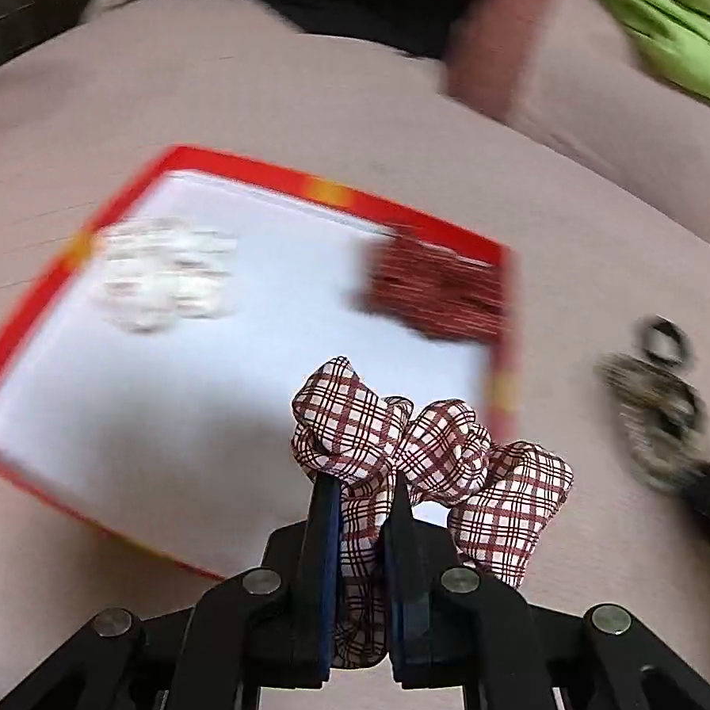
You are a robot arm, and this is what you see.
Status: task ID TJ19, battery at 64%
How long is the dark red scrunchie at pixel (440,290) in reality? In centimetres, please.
9.0 cm
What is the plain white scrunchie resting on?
The red-rimmed tray
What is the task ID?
The task ID is TJ19.
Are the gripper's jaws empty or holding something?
Holding something
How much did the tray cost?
Can't tell from the photo
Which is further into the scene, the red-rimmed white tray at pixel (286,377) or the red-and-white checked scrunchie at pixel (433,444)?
the red-rimmed white tray
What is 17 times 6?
102
